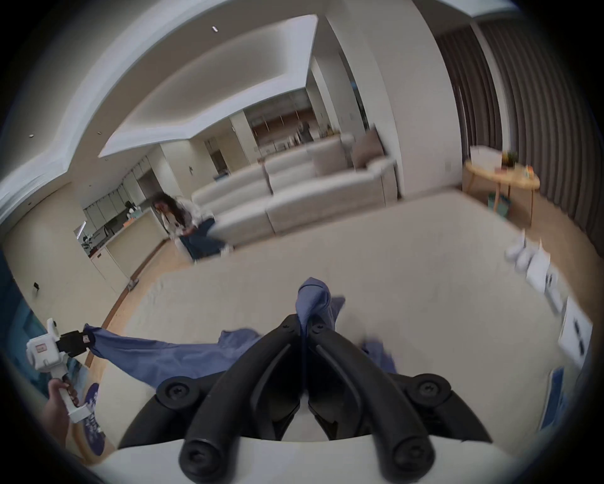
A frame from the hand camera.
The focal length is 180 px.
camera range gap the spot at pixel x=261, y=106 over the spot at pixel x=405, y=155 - 292 centimeters
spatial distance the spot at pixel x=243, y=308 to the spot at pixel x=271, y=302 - 10 centimeters
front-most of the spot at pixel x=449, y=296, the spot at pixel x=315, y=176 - the spot at pixel x=449, y=296
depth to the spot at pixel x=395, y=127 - 115 centimeters
